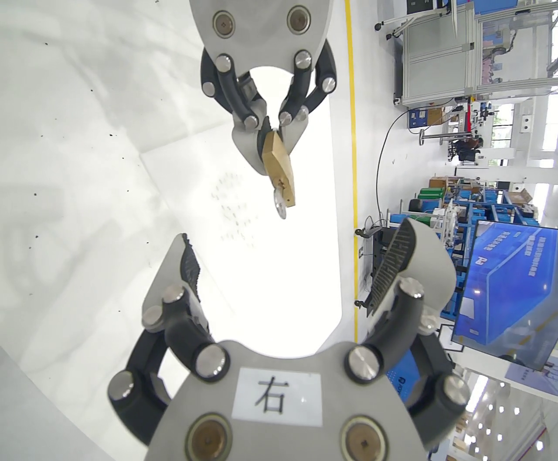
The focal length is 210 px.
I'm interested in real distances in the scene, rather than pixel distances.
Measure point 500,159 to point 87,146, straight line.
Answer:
835.6 centimeters
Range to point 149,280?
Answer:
26.3 centimeters
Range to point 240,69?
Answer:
13.1 centimeters
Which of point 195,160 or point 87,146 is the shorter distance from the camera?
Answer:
point 87,146
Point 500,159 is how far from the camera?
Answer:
540.8 centimeters
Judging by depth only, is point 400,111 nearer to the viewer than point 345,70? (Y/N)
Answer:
N
